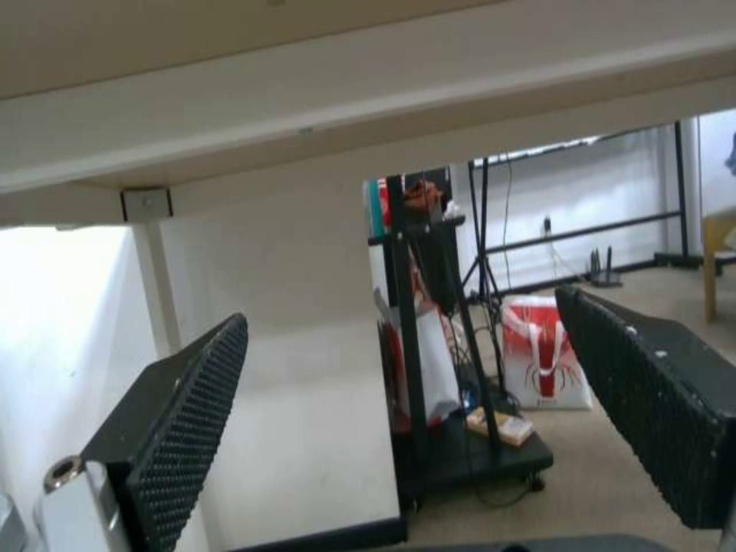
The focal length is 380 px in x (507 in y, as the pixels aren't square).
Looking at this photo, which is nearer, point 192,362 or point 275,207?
point 192,362

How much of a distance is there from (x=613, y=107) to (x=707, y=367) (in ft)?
2.600

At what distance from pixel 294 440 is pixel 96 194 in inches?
21.81

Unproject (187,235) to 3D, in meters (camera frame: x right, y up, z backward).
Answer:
(-0.405, 0.079, -0.831)

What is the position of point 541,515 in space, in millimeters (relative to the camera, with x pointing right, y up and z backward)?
(426, -430, -919)

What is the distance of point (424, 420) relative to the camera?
1.024m

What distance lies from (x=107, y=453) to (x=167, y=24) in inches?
9.04

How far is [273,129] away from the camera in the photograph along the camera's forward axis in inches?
11.19

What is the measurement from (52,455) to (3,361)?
0.194m

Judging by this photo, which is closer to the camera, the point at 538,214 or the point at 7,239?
the point at 7,239

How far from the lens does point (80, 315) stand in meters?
0.845

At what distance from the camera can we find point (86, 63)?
0.820ft

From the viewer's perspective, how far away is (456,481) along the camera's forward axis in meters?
0.975

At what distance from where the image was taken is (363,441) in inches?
35.34

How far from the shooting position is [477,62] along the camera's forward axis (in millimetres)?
281

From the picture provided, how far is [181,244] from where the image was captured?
2.729 feet

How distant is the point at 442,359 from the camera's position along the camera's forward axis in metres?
1.130

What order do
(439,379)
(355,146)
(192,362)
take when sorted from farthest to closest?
(439,379)
(355,146)
(192,362)

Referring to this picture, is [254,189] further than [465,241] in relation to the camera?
No

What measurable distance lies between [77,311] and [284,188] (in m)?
0.552

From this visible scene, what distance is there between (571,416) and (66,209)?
4.680ft

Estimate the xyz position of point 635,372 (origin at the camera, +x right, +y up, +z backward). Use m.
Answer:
(0.062, -0.016, -0.087)

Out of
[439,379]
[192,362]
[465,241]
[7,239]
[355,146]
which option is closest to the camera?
[192,362]
